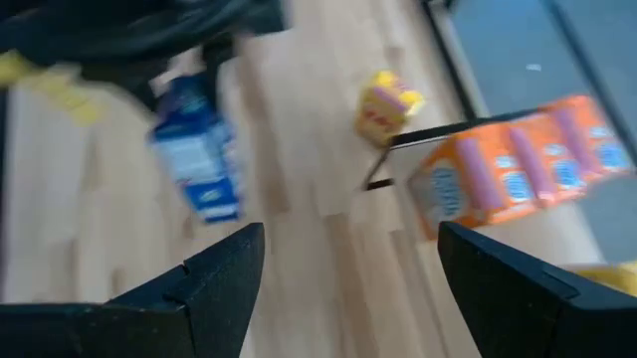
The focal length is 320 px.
- Checking: how far is the orange box at 549,163 from my camera right now?
- The range from the camera to the orange box at 549,163 is 0.238 m.
- Along its longest axis, how long is the orange box at 549,163?
- At full length, the orange box at 549,163 measures close to 0.069 m.
